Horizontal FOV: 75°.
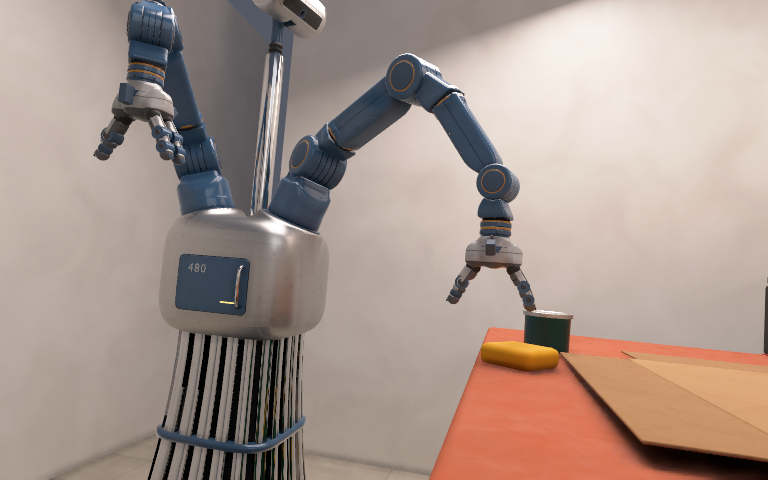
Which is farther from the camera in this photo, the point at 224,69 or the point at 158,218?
the point at 224,69

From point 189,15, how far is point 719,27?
249.0cm

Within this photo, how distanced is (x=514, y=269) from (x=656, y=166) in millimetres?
1590

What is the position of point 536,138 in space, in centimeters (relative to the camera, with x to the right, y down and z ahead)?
(69.6, -46.3, 228.8)

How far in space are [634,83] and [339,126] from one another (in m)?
1.641

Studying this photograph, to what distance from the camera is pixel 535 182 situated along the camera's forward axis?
7.456ft

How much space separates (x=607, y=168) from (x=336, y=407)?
1659mm

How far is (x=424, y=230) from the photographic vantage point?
2375 mm

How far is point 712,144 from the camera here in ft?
6.936

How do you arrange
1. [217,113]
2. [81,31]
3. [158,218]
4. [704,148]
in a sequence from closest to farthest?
[81,31], [704,148], [158,218], [217,113]

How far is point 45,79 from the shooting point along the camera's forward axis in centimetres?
182.3

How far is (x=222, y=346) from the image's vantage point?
1.195 metres

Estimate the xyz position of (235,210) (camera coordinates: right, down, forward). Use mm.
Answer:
(-385, -77, 1301)

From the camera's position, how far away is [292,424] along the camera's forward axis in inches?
50.84

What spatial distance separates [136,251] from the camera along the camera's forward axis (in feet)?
7.620

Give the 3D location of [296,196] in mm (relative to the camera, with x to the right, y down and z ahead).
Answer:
(-211, -105, 1210)

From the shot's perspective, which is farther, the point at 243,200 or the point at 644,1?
the point at 243,200

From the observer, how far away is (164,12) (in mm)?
878

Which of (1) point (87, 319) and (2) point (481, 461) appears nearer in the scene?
(2) point (481, 461)

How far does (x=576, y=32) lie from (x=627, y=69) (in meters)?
0.284

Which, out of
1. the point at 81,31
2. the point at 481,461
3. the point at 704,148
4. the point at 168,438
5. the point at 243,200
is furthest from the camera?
the point at 243,200

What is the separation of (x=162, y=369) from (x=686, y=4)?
2.991 metres

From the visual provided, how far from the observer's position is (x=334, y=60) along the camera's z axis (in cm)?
255.8
